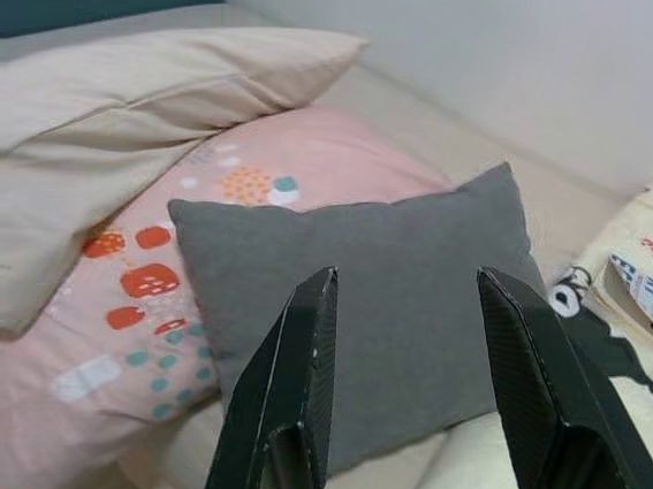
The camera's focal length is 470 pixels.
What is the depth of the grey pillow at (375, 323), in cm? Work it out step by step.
Real size ≈ 24.3 cm
Opposite edges: (345, 206), (406, 443)
Size in the image = √((406 - 345)² + (443 - 206)²) = 245 px
Depth = focal length × real size / size in the image = 470 × 24.3 / 245 = 46.6 cm
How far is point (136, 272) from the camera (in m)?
0.457
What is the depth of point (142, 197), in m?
0.512
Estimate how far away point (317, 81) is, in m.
0.746
